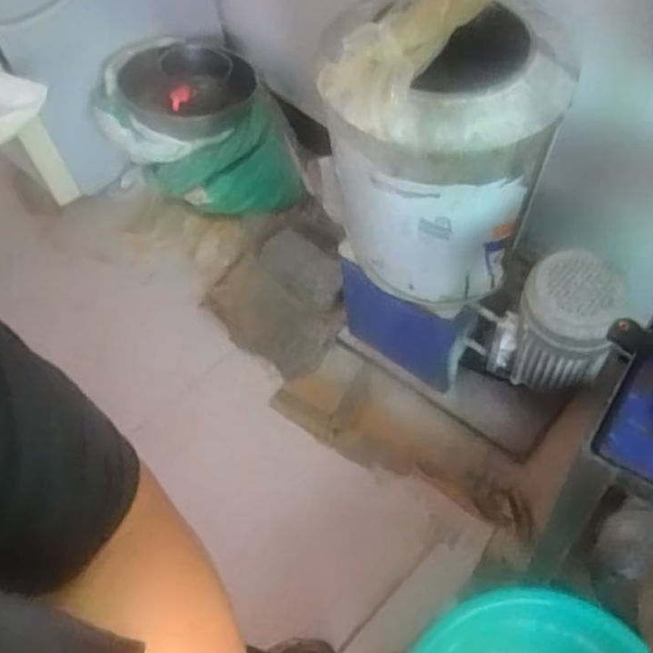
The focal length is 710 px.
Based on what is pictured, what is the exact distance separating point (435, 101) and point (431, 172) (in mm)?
91

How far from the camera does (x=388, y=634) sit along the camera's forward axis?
1.268 meters

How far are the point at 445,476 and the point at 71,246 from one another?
1219 mm

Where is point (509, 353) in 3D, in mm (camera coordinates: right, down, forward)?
(349, 48, 1318)

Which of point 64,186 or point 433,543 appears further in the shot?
point 64,186

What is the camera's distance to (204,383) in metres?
1.617

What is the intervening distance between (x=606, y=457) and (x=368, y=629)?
0.753 metres

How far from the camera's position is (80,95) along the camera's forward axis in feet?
5.991

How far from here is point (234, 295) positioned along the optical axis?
72.16 inches

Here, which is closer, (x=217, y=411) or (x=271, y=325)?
(x=217, y=411)

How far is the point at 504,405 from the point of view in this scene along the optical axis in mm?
1439

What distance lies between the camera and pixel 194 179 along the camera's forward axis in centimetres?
177.6

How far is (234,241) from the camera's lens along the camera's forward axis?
6.347ft

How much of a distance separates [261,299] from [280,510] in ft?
1.805

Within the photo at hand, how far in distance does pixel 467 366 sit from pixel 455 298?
30.7 centimetres

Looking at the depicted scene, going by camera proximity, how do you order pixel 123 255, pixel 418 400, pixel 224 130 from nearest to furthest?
1. pixel 418 400
2. pixel 224 130
3. pixel 123 255

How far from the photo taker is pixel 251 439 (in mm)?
1556

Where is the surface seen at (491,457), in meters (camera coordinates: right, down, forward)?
(0.332, 0.259, 1.403)

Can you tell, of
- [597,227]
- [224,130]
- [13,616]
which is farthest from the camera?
[224,130]

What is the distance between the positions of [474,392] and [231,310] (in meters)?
0.664

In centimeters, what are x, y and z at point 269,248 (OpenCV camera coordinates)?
(-14.4, -20.9, 187.7)

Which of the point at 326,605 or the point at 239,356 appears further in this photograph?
the point at 239,356

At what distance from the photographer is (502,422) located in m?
1.420
